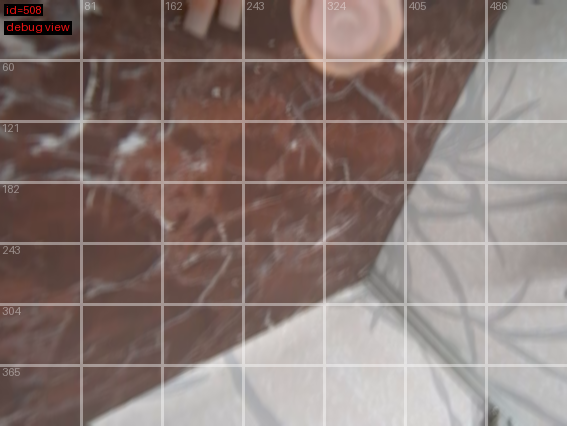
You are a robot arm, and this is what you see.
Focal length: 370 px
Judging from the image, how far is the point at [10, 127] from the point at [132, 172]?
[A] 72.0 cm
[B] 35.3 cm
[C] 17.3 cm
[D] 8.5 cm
[D]
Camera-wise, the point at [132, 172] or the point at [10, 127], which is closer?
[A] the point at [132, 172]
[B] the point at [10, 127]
[B]
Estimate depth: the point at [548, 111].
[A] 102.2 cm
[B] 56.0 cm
[B]
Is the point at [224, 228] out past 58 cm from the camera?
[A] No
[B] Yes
[A]
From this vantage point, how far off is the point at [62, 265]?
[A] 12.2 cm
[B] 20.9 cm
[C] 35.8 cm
[C]
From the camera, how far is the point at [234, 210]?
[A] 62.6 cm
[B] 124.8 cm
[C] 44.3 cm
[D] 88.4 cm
[C]
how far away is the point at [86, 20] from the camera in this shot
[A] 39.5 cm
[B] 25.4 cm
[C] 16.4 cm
[B]
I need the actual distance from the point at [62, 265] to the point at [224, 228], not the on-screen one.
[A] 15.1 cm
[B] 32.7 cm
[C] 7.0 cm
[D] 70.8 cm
[A]
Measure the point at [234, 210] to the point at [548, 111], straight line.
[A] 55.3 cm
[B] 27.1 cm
[A]
